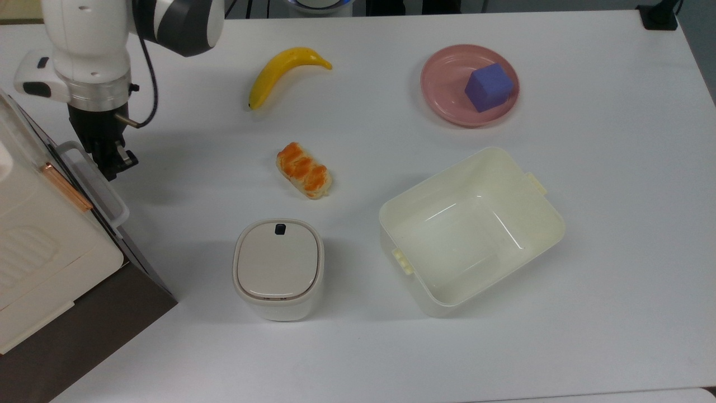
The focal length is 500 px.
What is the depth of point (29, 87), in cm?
60.6
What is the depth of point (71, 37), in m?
0.54
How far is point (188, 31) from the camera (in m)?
0.61
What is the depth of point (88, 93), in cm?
60.6
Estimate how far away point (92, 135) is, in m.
0.67
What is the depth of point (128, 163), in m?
0.71
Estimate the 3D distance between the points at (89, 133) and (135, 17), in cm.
17.1
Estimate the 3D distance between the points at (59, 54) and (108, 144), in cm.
15.1
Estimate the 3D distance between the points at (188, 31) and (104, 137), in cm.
19.6
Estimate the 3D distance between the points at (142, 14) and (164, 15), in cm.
2.6
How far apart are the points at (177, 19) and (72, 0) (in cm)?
11.7
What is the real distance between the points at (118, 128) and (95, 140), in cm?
4.8
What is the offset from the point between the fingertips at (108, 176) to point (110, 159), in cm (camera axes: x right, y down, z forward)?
2.3, -2.3, -3.9
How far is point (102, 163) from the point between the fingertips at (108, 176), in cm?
5.4
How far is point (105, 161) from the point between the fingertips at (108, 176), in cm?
6.1
